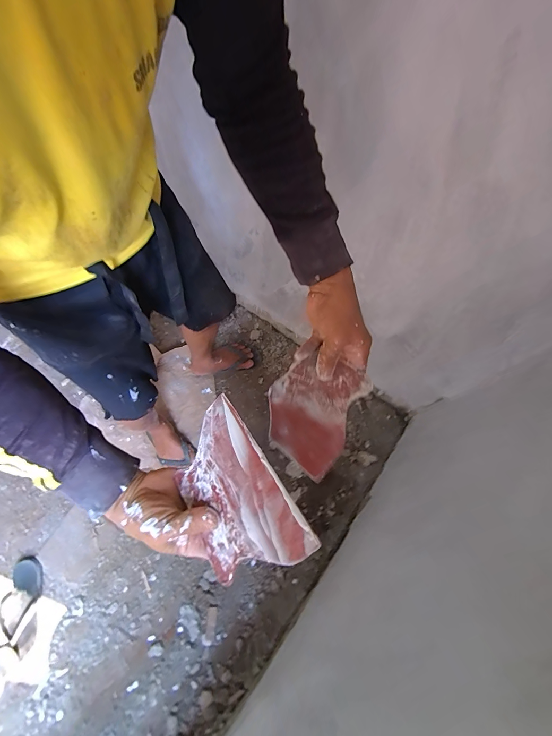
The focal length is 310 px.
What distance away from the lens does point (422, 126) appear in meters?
0.469

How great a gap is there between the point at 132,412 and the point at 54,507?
0.666 meters

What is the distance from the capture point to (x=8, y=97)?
16.7 centimetres

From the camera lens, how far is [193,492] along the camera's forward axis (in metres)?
0.358

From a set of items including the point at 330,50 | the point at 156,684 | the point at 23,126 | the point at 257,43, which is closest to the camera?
the point at 23,126

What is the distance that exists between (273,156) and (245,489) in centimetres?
35.5

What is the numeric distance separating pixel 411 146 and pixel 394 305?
35.1cm

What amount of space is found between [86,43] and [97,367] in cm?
49.8

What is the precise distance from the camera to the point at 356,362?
0.408 meters

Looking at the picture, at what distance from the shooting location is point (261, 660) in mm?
880

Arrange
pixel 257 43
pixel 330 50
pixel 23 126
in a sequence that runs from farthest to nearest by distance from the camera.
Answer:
pixel 330 50, pixel 257 43, pixel 23 126

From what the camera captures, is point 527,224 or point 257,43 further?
point 527,224

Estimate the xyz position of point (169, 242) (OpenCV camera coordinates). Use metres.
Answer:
(-0.178, -0.208, 0.519)

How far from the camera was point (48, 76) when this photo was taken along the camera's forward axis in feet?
0.576

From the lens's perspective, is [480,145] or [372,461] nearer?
[480,145]

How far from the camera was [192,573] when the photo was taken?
0.977 metres

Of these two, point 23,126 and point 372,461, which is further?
point 372,461

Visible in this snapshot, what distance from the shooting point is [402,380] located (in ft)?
3.180

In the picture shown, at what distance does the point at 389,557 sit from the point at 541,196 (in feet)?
2.280

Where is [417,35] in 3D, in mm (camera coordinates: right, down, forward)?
(183, -430, 403)

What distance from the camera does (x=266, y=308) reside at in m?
1.216

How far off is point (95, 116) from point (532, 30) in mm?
464

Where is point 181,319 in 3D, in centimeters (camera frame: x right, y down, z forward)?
(-20.5, -10.4, 67.6)
